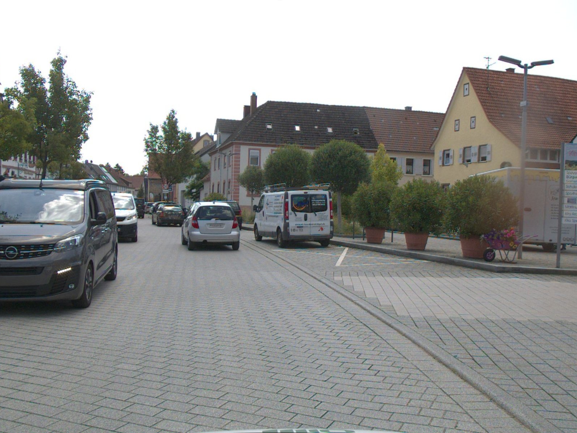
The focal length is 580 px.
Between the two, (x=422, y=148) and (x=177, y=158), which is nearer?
(x=177, y=158)

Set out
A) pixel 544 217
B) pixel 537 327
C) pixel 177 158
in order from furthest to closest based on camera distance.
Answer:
pixel 177 158
pixel 544 217
pixel 537 327

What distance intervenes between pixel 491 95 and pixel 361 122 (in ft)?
53.3

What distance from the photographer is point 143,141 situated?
5657cm

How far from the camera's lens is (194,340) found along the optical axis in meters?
6.99

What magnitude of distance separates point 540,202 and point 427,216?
5315 millimetres

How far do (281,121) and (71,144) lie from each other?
127 feet

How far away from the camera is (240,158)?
56558 mm

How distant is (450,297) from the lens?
10.1m

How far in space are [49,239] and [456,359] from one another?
19.9 feet

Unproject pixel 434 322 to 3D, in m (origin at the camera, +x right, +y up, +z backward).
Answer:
(1.99, -1.38, -8.01)

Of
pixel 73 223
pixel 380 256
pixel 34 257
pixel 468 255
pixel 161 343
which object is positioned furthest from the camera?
pixel 380 256

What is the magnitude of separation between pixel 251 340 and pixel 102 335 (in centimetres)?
183

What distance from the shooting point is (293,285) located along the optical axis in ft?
39.1

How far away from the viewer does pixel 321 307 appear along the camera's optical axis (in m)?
9.33

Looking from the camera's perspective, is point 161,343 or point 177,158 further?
point 177,158

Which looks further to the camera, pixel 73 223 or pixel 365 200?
pixel 365 200

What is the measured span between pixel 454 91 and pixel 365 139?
12.1m

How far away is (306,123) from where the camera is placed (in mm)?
60123

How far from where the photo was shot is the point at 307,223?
66.8 feet

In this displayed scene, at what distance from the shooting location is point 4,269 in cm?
853

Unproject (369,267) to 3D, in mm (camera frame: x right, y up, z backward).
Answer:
(2055, -1240, -14807)

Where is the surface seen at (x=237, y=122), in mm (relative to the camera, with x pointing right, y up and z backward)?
(-5686, 10011, -65035)
